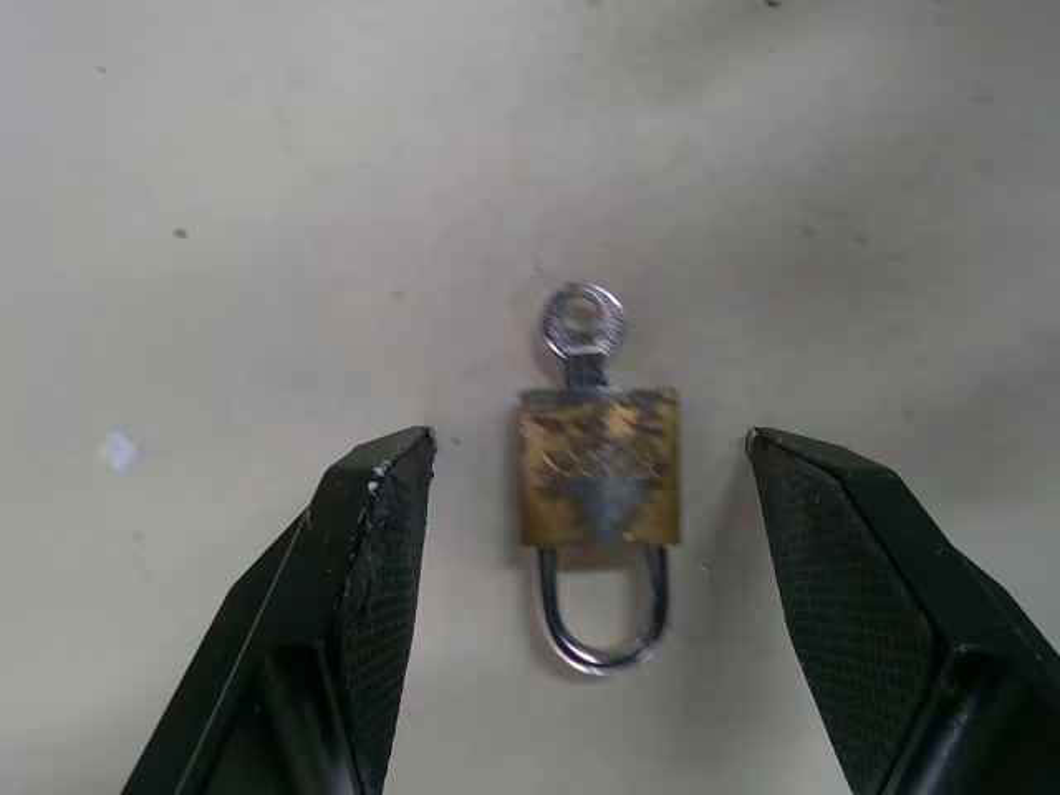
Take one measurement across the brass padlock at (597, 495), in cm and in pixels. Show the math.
True span ≈ 6.0 cm
Endpoints: (597, 287), (597, 674)
Span in the image = 674 − 287 = 387 px
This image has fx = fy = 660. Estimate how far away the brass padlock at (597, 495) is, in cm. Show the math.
Depth = focal length × true span ÷ span in the image = 660 × 6.0 ÷ 387 = 10.2 cm
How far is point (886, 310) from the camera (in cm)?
10.1
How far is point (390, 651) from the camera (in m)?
0.074
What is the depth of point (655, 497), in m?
0.096
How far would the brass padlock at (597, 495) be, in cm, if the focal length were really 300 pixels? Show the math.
Depth = focal length × true span ÷ span in the image = 300 × 6.0 ÷ 387 = 4.7 cm
